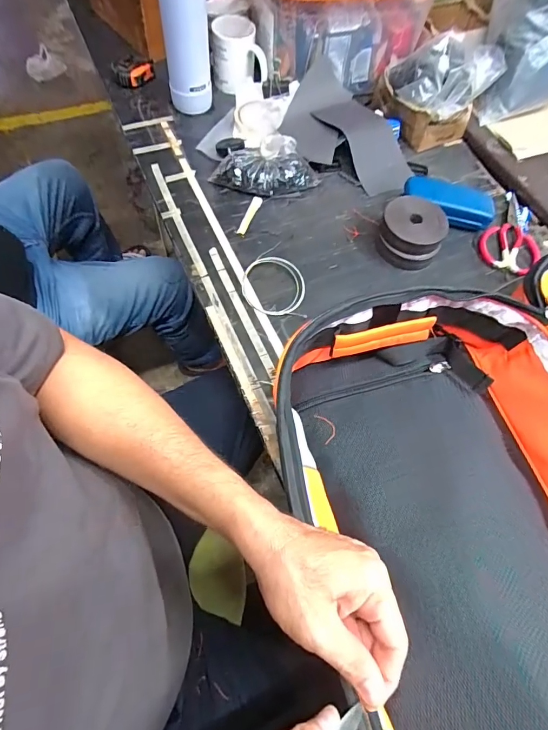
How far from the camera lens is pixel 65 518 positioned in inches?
11.03

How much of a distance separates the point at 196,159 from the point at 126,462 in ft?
1.927

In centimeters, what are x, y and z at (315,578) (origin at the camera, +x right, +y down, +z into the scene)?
(2.8, 14.6, 27.4)

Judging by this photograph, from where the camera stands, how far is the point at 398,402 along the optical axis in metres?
0.505

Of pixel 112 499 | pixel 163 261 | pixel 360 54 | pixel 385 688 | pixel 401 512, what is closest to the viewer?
pixel 385 688

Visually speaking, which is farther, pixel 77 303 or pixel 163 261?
pixel 163 261

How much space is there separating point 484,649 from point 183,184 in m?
0.772

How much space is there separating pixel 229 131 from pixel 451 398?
2.019 ft

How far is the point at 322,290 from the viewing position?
0.609 m

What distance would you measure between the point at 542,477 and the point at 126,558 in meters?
0.458

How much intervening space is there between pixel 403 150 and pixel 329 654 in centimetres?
79.0

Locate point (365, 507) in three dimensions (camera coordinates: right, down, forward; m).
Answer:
(0.109, 0.169, 0.477)

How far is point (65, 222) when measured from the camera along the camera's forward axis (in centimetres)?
106.6

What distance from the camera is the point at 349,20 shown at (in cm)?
67.5

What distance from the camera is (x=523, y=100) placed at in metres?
0.759

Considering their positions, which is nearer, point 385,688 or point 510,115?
point 385,688

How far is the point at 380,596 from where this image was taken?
27.7 cm

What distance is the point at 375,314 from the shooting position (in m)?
0.473

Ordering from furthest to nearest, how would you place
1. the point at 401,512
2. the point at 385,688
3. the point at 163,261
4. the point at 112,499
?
1. the point at 163,261
2. the point at 401,512
3. the point at 112,499
4. the point at 385,688

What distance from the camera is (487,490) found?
1.572 feet

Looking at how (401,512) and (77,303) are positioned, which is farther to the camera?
(77,303)

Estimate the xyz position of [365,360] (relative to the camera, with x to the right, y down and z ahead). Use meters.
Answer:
(0.119, -0.005, 0.519)

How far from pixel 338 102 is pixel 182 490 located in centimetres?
77.0
